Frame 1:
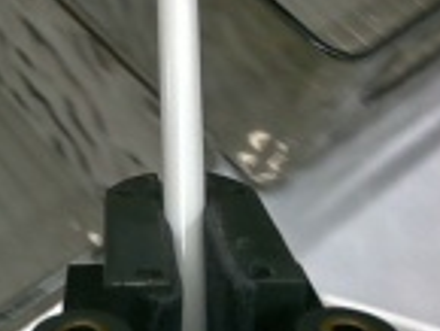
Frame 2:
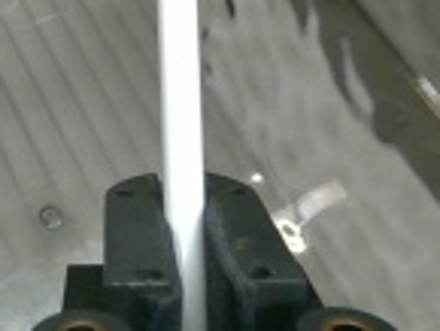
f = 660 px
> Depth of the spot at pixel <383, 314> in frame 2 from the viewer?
Maybe 198 millimeters.
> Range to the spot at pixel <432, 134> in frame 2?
About 162 millimeters.
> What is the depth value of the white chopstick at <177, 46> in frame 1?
97 millimeters from the camera.
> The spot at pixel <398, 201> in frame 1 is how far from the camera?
258 millimeters, roughly.
